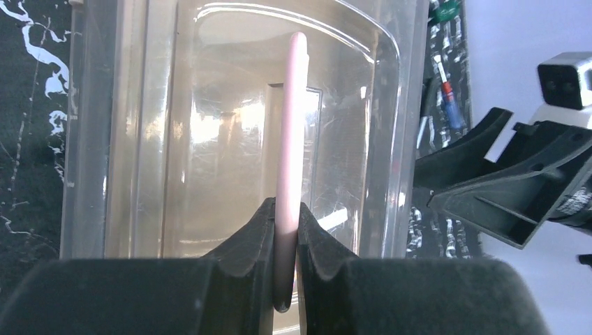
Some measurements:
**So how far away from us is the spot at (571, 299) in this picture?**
652 millimeters

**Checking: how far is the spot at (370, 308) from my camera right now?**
30 millimeters

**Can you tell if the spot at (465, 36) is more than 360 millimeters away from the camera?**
Yes

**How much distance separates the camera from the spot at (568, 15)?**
537 millimeters

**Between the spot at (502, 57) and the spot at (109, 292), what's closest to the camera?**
The spot at (109, 292)

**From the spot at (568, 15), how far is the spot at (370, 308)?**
764 millimeters

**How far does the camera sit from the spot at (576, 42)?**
538 millimeters

